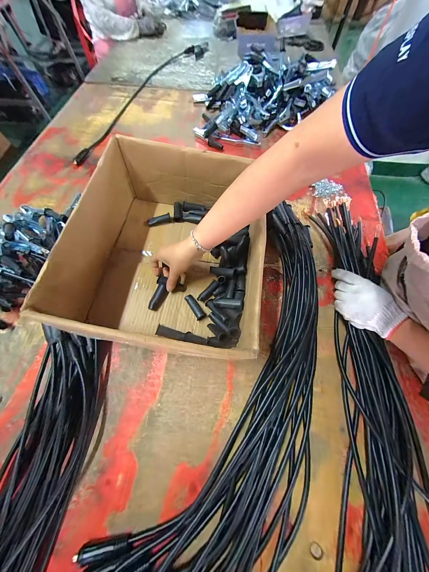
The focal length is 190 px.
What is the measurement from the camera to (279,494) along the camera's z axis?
1.067 feet

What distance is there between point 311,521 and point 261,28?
206.0 centimetres

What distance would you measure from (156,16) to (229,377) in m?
2.17

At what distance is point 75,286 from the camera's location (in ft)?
1.09

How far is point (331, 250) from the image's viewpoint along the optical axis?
0.52 m

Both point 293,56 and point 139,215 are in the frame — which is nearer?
point 139,215

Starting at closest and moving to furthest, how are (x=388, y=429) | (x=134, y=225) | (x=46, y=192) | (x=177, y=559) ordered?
(x=177, y=559) < (x=388, y=429) < (x=134, y=225) < (x=46, y=192)

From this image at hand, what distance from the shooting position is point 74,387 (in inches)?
14.33

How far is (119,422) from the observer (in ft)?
1.20

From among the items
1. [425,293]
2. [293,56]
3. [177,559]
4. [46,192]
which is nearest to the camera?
[425,293]

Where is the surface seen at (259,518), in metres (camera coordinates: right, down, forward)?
(0.075, 0.387, 0.310)

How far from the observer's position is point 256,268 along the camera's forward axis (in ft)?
1.10

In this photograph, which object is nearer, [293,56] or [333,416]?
[333,416]

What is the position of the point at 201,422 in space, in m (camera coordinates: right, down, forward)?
(-0.025, 0.269, 0.368)

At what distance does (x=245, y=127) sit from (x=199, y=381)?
0.84 m

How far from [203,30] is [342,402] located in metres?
2.20

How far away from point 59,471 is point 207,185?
2.104ft

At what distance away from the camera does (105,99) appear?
33.35 inches

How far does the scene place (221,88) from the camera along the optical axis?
2.450 feet

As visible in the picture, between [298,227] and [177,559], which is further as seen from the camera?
[298,227]

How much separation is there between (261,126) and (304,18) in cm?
109.6

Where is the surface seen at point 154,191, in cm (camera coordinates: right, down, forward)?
(-16.3, -25.6, 50.5)

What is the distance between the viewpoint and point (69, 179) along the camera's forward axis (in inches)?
25.54
